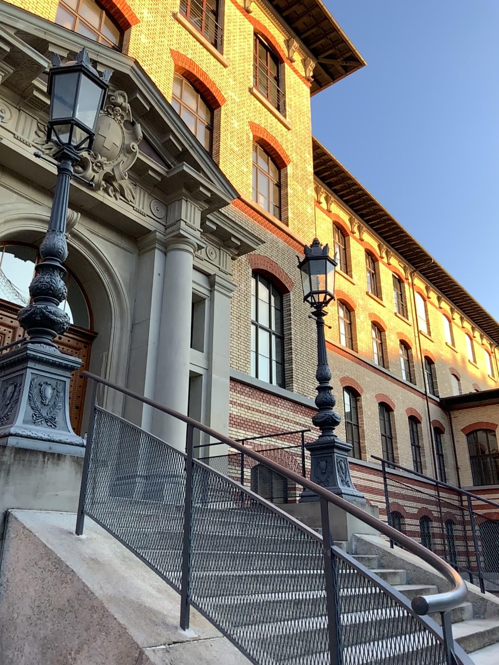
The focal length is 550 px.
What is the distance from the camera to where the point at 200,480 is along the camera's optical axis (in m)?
2.79

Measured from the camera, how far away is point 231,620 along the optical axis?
2.41m

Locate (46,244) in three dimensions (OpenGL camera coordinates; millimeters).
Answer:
(-1676, 676, -4590)

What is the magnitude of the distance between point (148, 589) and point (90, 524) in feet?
2.55

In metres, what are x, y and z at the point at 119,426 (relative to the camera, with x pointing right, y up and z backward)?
(-0.81, -0.63, -3.47)

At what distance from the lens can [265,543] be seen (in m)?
2.37

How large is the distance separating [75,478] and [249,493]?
180 cm

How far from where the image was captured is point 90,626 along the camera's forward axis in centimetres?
264

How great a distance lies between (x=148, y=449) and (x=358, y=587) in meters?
1.60

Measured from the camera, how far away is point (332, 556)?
2043 millimetres

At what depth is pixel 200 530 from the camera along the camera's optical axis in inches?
107

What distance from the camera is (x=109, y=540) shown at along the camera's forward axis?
10.8 feet

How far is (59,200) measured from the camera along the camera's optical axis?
4.75 metres

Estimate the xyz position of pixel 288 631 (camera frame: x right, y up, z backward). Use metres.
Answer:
(0.15, -1.18, -2.13)

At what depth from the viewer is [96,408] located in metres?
3.68
